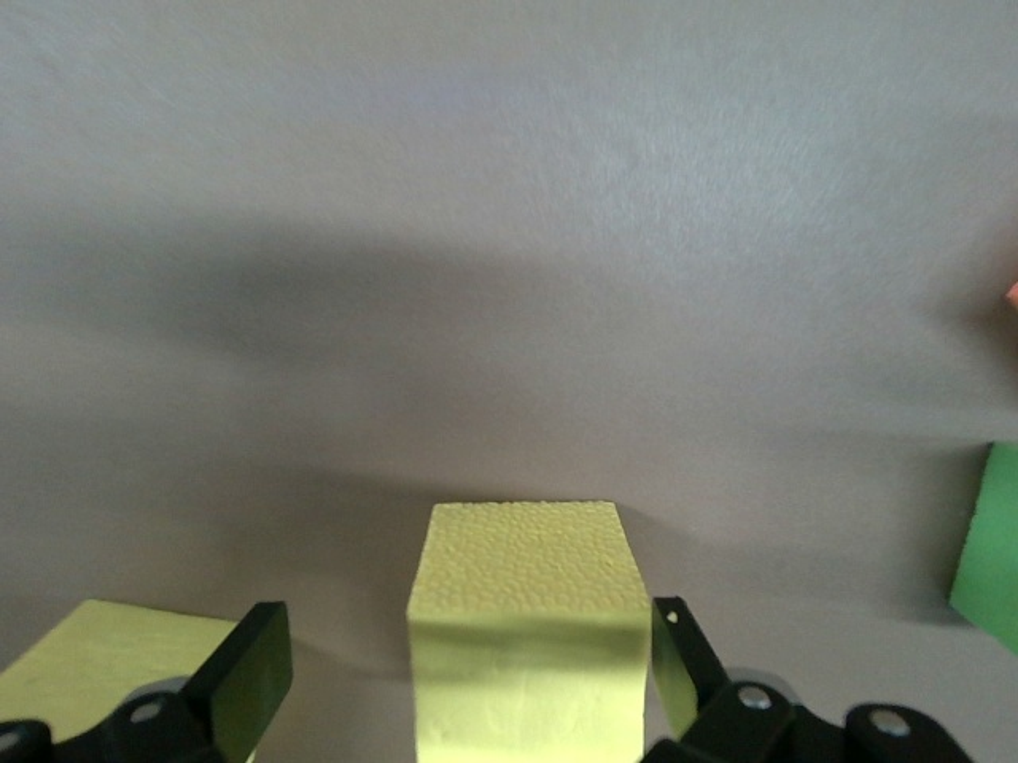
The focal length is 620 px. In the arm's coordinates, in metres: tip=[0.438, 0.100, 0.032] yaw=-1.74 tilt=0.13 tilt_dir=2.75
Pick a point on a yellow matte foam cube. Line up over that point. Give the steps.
Yellow matte foam cube: at (528, 612)
Going straight down, the gripper lands at: (472, 607)
Offset right in the picture ≈ 0.016 m
Offset up in the picture ≈ 0.010 m
Picture right, in the arm's axes = (cos(yaw), sin(yaw)) = (cos(-1.74), sin(-1.74)) = (-0.168, -0.986)
Picture up, in the arm's axes = (-sin(yaw), cos(yaw)) = (0.986, -0.168)
Move = offset right * picture right + offset up * picture up = 0.016 * (-0.168, -0.986) + 0.010 * (0.986, -0.168) = (0.007, -0.017) m
New position = tip + move = (0.438, 0.100) + (0.007, -0.017) = (0.445, 0.083) m
Distance to move = sqrt(0.007^2 + (-0.017)^2) = 0.018 m
Lined up before moving (within 0.02 m)? 0.018 < 0.02, so yes
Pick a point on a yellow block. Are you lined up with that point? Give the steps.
Yellow block: at (107, 650)
Going straight down, the gripper lands at: (472, 607)
Offset right in the picture ≈ -0.119 m
Offset up in the picture ≈ -0.030 m
Picture right, in the arm's axes = (cos(yaw), sin(yaw)) = (cos(-1.74), sin(-1.74)) = (-0.168, -0.986)
Picture up, in the arm's axes = (-sin(yaw), cos(yaw)) = (0.986, -0.168)
Move = offset right * picture right + offset up * picture up = -0.119 * (-0.168, -0.986) + (-0.030) * (0.986, -0.168) = (-0.010, 0.122) m
New position = tip + move = (0.438, 0.100) + (-0.010, 0.122) = (0.428, 0.222) m
Distance to move = sqrt((-0.010)^2 + 0.122^2) = 0.122 m
Lined up (within 0.02 m)? 0.122 >= 0.02, so no
